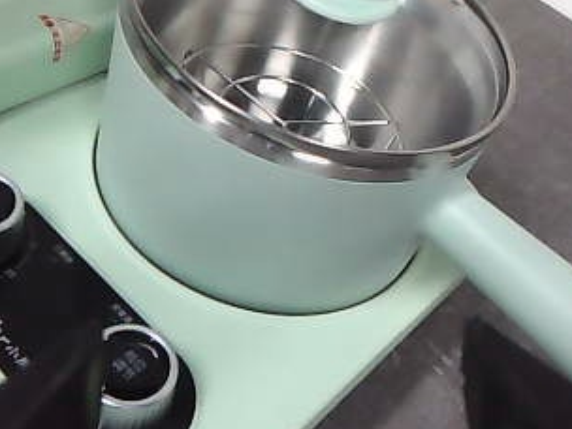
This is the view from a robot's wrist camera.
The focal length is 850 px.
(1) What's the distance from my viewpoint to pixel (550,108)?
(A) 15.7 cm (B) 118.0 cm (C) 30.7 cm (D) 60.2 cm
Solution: D
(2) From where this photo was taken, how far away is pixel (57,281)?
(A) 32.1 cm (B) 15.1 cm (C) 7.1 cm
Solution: A
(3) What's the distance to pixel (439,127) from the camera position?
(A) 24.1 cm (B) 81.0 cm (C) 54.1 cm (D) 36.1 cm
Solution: D
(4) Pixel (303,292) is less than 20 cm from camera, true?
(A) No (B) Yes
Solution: A
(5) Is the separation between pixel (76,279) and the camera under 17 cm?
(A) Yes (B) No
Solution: B
